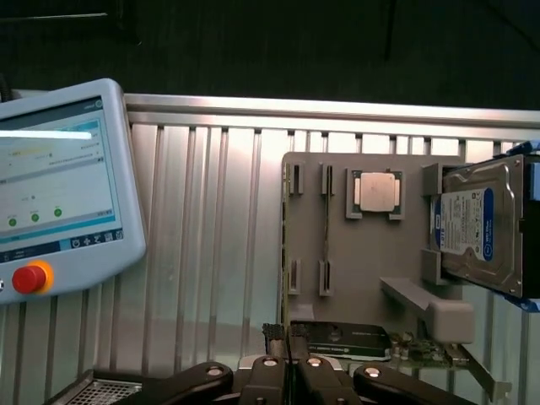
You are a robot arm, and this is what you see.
1. Depth of the surface at (172, 309) from the viewer in centimeters? Digits only.
39.4
2. Is the camera more than 24 cm away from the surface at (69, 379)? Write 1 for yes and 0 for no.
1
3. For this image, determine the depth of the surface at (389, 114). Measure in centimeters. Digits only.
38.9
4. Depth ordering question: the surface at (527, 107) in front of the surface at (512, 288) relative to the camera? Write 1 for yes and 0 for no.
0
5. Estimate the true distance between the surface at (389, 114) and the surface at (527, 107). Measure in centimeters. Digits only.
119.2
6. Tell me how far it is between the surface at (512, 288) and the surface at (172, 309). Measure in centimeters. Digits only.
33.6
